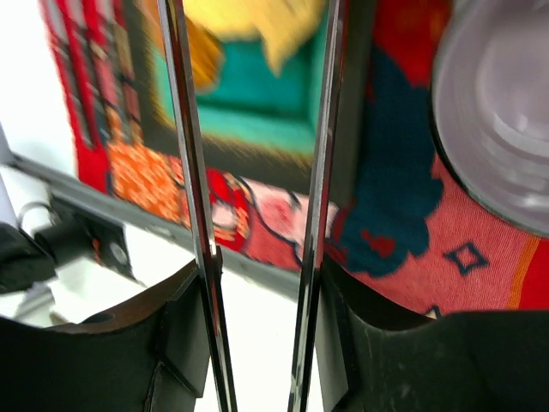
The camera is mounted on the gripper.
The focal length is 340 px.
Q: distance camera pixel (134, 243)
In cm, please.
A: Depth: 43.9 centimetres.
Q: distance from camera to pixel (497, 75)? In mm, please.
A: 155 millimetres, roughly.
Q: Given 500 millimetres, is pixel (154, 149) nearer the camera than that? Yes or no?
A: Yes.
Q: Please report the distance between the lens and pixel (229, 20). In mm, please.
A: That's 184 millimetres.
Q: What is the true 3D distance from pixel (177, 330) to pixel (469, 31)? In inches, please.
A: ~4.5 inches
